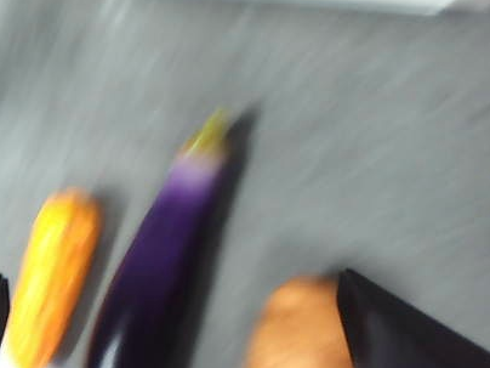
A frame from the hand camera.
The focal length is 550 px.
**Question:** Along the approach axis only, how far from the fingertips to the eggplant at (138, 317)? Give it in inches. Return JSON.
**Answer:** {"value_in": 6.4}

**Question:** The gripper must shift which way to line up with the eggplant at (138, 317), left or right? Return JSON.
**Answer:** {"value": "left"}

